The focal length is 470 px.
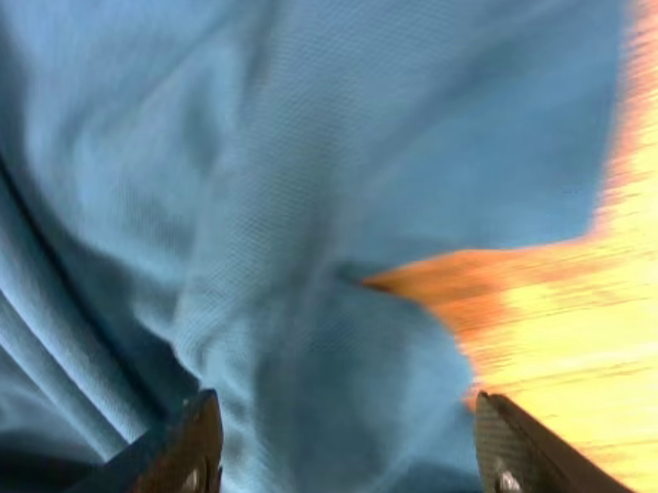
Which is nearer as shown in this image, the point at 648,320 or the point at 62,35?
the point at 648,320

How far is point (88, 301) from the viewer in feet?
0.647

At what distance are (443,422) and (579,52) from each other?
0.130 meters

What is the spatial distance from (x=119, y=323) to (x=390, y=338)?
11.3 centimetres

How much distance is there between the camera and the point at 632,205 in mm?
127

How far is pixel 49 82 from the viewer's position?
0.546ft

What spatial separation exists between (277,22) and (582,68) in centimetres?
8.7

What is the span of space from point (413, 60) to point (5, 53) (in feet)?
0.468

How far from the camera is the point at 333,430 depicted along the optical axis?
185mm

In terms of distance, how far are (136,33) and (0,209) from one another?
0.093 meters

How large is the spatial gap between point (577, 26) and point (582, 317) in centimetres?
8.6

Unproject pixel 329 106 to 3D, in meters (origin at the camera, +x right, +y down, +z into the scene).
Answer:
(0.000, -0.043, 0.143)

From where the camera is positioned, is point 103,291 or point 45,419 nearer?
point 103,291

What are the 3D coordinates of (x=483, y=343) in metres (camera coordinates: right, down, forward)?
(0.053, 0.033, 0.156)

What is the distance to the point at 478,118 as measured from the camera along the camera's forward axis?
0.432 feet

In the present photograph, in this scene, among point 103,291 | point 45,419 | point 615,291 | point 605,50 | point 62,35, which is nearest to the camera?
point 605,50

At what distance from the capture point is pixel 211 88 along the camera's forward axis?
151mm

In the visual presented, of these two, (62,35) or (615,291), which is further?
(62,35)

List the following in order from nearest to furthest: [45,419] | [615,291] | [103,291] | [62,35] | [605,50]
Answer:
1. [605,50]
2. [615,291]
3. [62,35]
4. [103,291]
5. [45,419]

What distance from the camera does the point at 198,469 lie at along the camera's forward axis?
0.271ft

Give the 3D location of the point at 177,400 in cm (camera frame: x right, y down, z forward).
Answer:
(-6.5, 6.6, 20.5)

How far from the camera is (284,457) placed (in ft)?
0.627

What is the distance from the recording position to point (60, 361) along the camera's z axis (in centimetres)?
20.8
